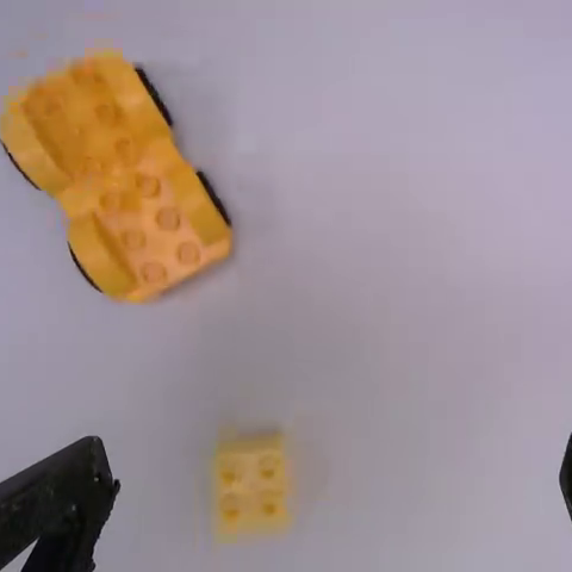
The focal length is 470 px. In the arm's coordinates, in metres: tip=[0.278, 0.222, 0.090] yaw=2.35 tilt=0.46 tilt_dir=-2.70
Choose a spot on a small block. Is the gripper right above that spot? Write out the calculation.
Small block: pixel (252, 484)
Spot straight below the gripper: (295, 361)
Gap right in the image: about -0.021 m
Gap up in the image: about -0.048 m
Image right, in the arm's axes = (cos(yaw), sin(yaw)) = (cos(2.35), sin(2.35)) = (-0.703, 0.711)
Image up, in the arm's axes = (-sin(yaw), cos(yaw)) = (-0.711, -0.703)
Move = gap right * image right + gap up * image up = -0.021 * (-0.703, 0.711) + (-0.048) * (-0.711, -0.703) = (0.049, 0.019) m
New position = tip + move = (0.278, 0.222) + (0.049, 0.019) = (0.327, 0.241) m
Length of the move = sqrt(0.049^2 + 0.019^2) = 0.053 m
Lined up (within 0.02 m)? 0.053 >= 0.02, so no
